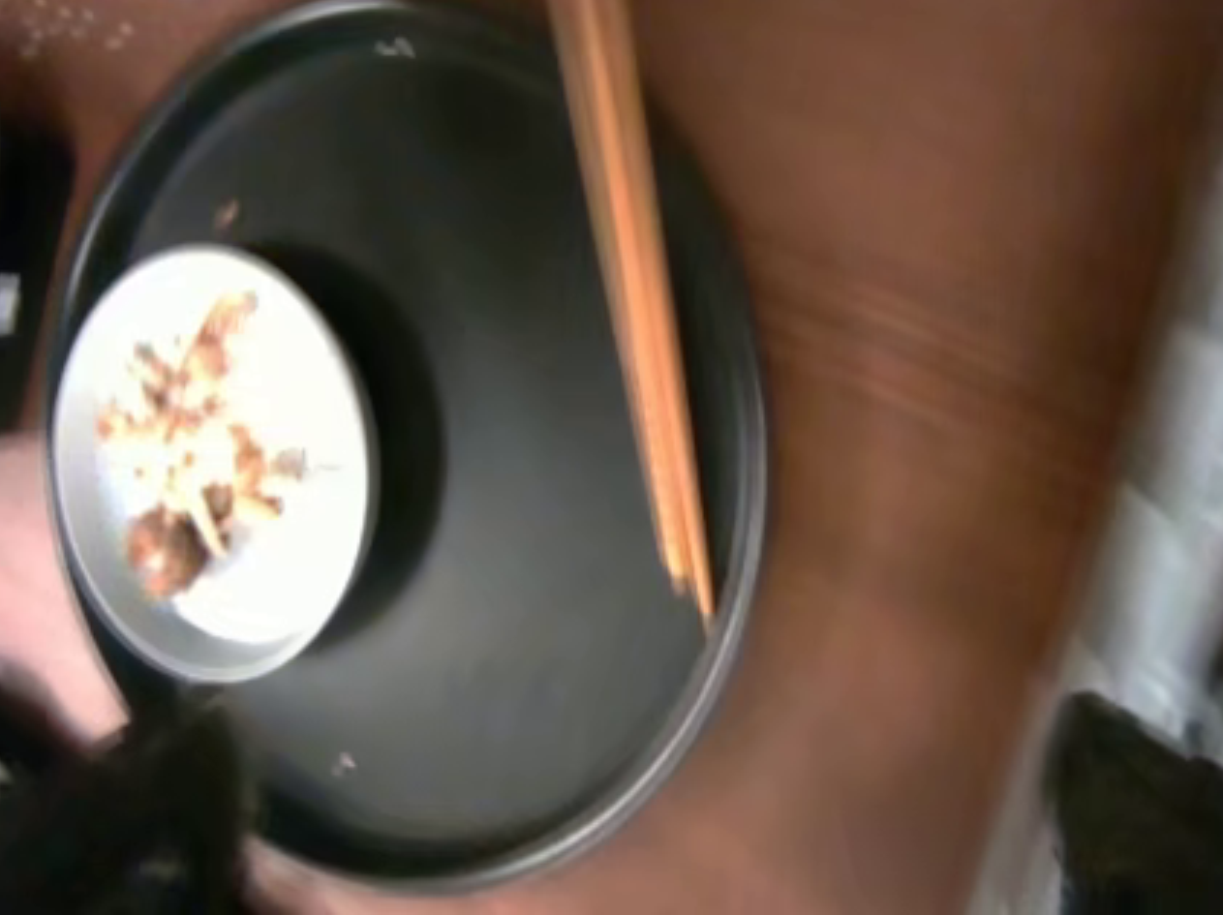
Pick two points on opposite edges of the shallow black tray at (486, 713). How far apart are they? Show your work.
Real span ≈ 35.4 cm
Opposite edges: (256, 30), (628, 815)
Span in pixels = √((628 − 256)² + (815 − 30)²) = 869 px
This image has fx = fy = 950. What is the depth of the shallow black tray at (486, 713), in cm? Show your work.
Distance from the camera = focal length × real span / span in pixels = 950 × 35.4 / 869 = 38.7 cm
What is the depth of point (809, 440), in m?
0.324
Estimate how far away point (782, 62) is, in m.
0.325
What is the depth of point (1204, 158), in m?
0.275
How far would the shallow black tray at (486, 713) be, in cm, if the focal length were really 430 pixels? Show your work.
Distance from the camera = focal length × real span / span in pixels = 430 × 35.4 / 869 = 17.5 cm
